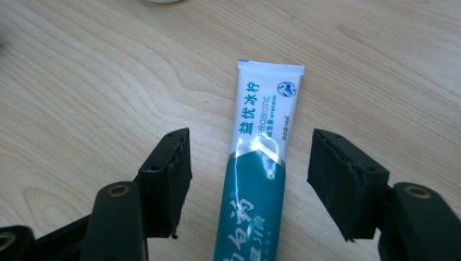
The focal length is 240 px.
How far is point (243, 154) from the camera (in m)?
0.140
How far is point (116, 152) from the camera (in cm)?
16.3
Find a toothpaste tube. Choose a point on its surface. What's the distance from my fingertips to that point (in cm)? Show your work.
Where the fingertips would meet: pixel (248, 144), depth ≈ 11.2 cm
Toothpaste tube: pixel (251, 203), depth ≈ 12.8 cm
Ahead = object depth - fingertip depth = 12.8 - 11.2 = 1.6 cm
Right of the fingertips ≈ 0.3 cm
Down from the fingertips ≈ 3.3 cm
Total distance = sqrt(ahead^2 + right^2 + down^2) = sqrt(1.6^2 + 0.3^2 + 3.3^2) = 3.7 cm
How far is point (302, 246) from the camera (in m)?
0.140
